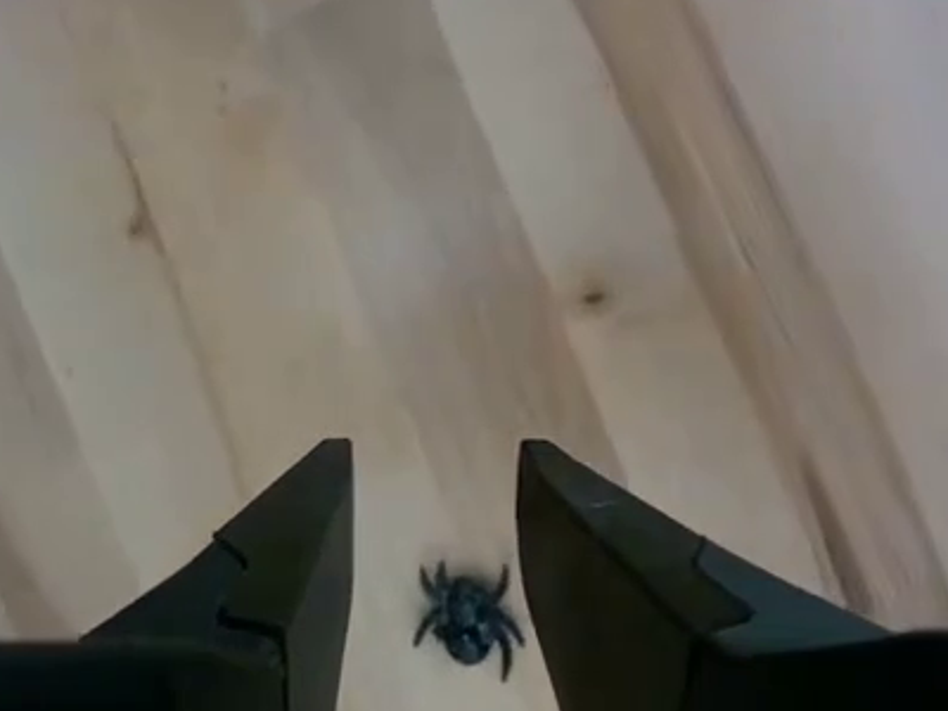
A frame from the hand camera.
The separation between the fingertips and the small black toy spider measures 10.0 centimetres.
